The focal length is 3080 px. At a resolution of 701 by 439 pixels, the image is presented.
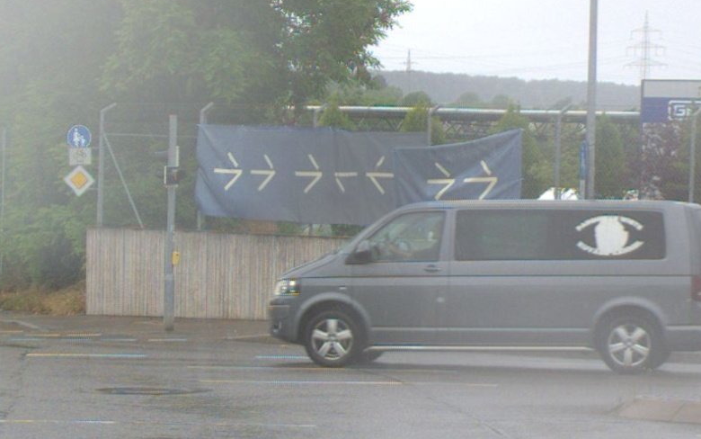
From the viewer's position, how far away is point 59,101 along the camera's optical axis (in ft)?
199

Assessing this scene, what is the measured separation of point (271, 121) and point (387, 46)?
259 cm

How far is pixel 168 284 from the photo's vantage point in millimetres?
51858

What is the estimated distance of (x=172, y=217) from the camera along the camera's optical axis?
54.5m

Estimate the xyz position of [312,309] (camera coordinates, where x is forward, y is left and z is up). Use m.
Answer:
(49.56, 0.61, -1.43)

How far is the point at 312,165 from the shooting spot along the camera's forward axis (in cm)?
4971

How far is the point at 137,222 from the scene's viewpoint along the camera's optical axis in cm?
5481

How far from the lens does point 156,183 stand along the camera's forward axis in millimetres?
54689

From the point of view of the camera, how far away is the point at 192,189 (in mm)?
54831

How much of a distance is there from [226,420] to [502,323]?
10.7 metres

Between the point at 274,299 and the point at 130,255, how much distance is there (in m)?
3.50

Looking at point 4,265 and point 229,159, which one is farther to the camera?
point 4,265

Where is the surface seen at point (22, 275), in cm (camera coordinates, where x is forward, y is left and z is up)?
(6258, 666, -114)

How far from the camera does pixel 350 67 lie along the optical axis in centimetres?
5463

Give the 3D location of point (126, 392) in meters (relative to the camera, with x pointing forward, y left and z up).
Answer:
(28.95, 2.11, -1.62)

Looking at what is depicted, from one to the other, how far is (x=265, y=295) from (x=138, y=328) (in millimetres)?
3540

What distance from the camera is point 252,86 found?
5355 cm

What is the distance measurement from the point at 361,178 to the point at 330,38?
650cm

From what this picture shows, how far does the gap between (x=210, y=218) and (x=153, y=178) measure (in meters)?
1.28
